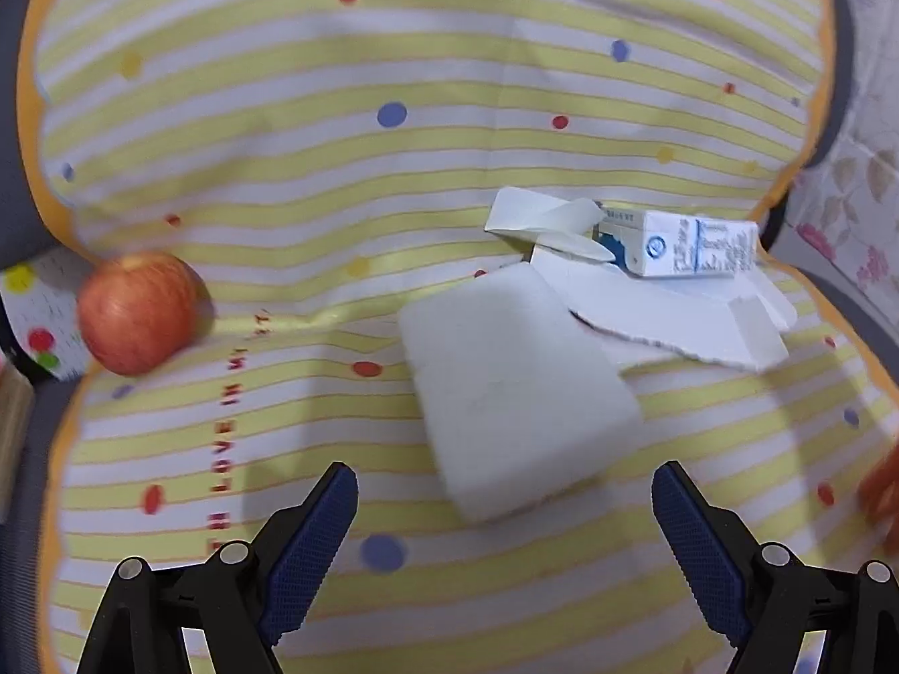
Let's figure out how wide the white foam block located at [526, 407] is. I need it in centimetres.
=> 7.0 cm
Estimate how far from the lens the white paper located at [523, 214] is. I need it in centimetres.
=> 24.8 cm
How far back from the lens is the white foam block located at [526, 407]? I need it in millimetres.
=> 141 mm
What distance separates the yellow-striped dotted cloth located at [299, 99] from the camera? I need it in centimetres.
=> 14.3 cm
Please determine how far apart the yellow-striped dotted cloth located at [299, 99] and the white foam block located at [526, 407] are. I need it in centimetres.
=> 16.7 cm
